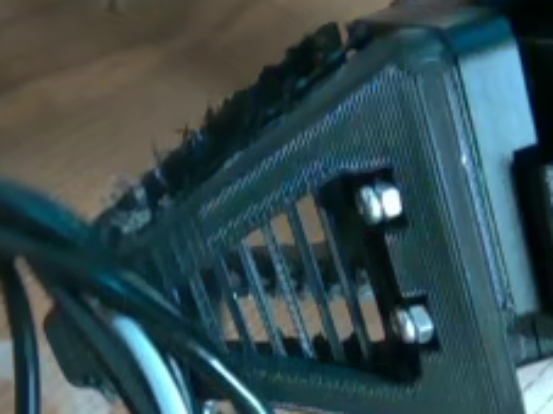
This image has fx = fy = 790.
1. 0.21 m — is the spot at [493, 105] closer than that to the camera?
yes
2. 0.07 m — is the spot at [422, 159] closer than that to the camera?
no
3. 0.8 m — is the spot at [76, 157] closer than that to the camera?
yes
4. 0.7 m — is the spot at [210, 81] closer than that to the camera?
yes
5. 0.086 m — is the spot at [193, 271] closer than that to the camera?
no
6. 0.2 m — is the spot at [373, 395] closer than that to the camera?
yes
